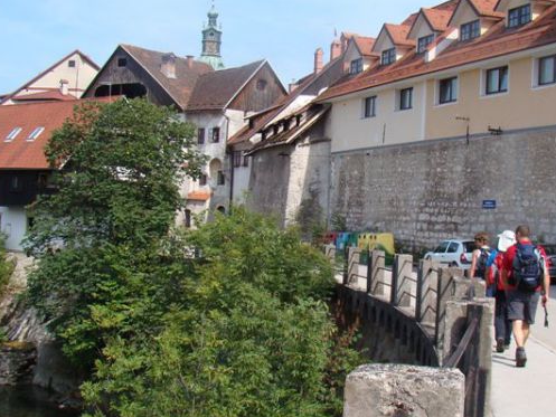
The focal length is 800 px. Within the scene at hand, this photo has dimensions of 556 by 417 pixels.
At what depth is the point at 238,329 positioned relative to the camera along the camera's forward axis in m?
12.7

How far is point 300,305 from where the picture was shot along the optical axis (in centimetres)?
1098

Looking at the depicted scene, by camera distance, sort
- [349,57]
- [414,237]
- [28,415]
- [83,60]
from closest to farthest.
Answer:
1. [28,415]
2. [414,237]
3. [349,57]
4. [83,60]

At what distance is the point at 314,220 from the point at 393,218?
6.83 metres

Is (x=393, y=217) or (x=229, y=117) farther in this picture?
(x=229, y=117)

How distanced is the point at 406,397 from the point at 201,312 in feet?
47.9

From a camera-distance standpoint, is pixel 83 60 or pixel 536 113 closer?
pixel 536 113

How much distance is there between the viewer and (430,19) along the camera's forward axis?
35574 millimetres

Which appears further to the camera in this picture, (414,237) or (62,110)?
(62,110)

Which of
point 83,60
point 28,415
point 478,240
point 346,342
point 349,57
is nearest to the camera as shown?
point 346,342

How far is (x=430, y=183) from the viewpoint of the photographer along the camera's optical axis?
1340 inches

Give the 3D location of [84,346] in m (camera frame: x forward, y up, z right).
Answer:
(25.92, -4.41, -6.18)

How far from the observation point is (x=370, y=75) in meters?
39.4

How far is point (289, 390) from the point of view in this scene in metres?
8.89

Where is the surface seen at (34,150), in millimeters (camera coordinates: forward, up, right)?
(49446, 3520, -14727)

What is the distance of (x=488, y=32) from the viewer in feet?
106

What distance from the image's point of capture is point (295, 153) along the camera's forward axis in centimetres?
4315

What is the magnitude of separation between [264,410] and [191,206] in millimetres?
44842

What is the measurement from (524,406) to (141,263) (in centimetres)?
2087

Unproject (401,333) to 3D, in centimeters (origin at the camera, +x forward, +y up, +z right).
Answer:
(1324, -211, 207)

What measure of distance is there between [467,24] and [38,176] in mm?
27085

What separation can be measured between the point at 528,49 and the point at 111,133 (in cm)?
1554

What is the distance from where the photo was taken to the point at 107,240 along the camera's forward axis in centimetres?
2918
